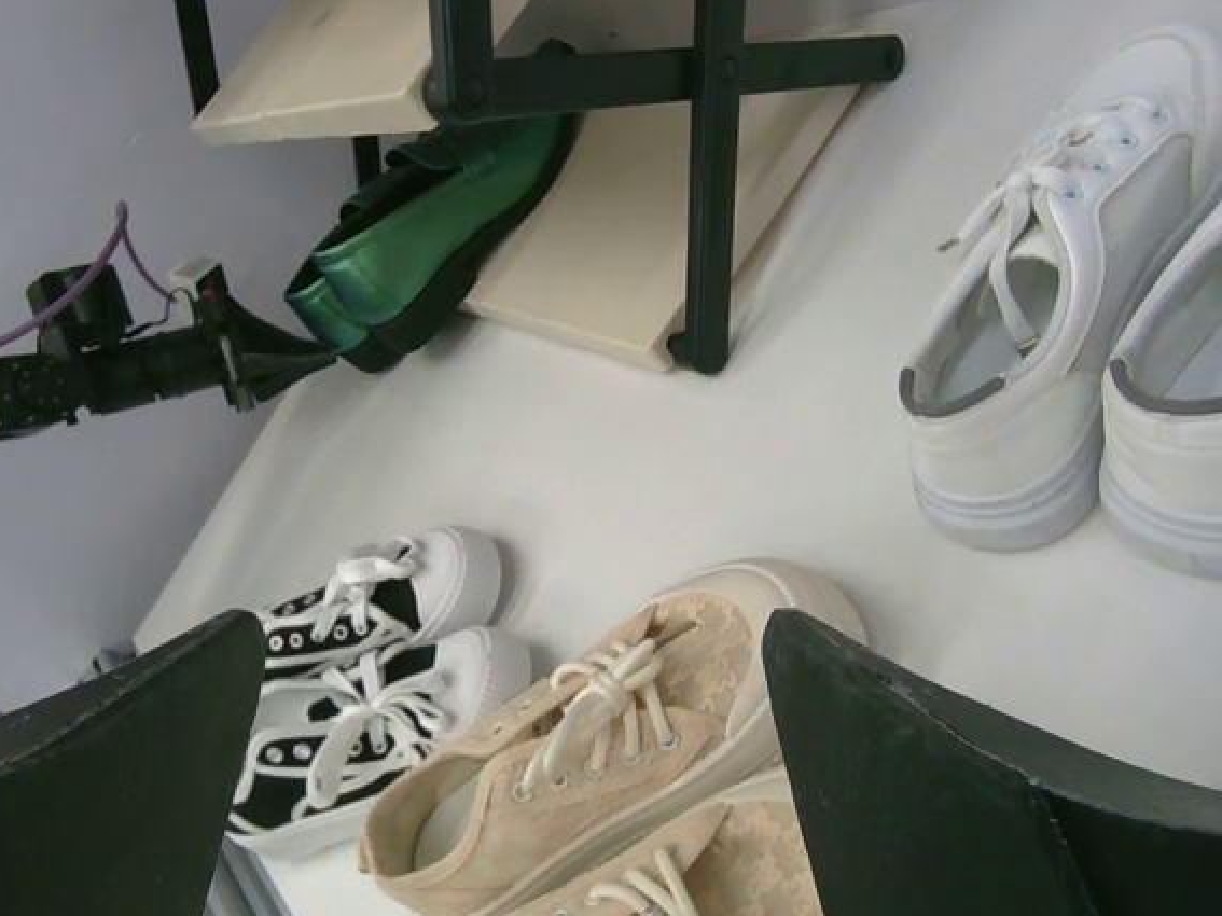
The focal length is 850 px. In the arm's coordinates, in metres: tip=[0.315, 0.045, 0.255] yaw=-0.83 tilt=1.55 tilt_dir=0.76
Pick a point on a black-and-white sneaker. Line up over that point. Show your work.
Black-and-white sneaker: pixel (429, 585)
Spot straight below the gripper: (942, 906)
Offset right in the image ≈ -0.233 m
Offset up in the image ≈ 0.213 m
Image right, in the arm's axes = (cos(yaw), sin(yaw)) = (cos(-0.83), sin(-0.83)) = (0.675, -0.738)
Image up, in the arm's axes = (-sin(yaw), cos(yaw)) = (0.738, 0.675)
Move = offset right × image right + offset up × image up = -0.233 × (0.675, -0.738) + 0.213 × (0.738, 0.675) = (0.000, 0.316) m
Target = tip + move = (0.315, 0.045) + (0.000, 0.316) = (0.315, 0.361) m
Length of the move = √(0.000² + 0.316²) = 0.316 m
Lined up to begin with (within 0.02 m)? 0.316 ≥ 0.02, so no
